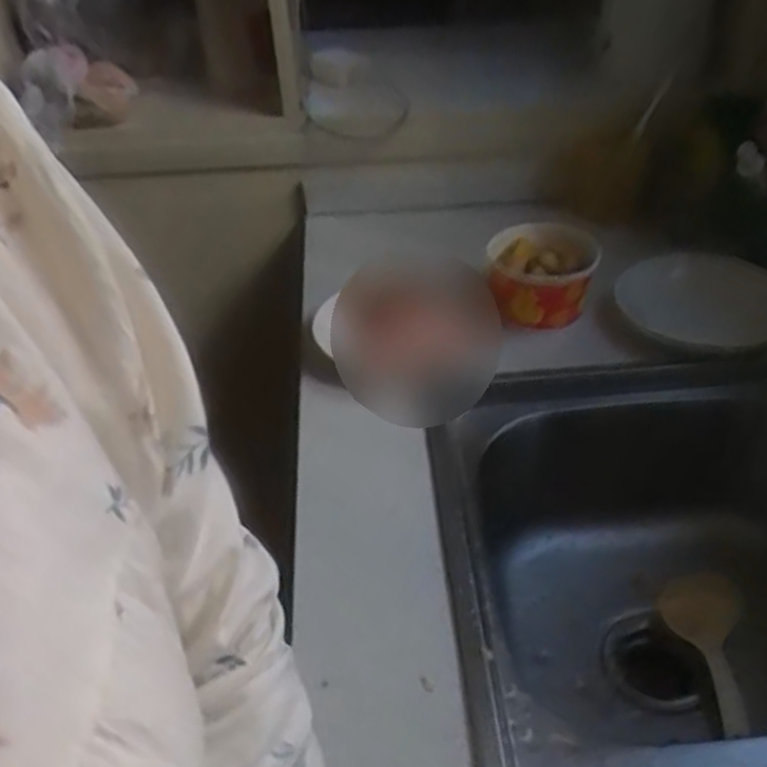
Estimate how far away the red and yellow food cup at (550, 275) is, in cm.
85.0
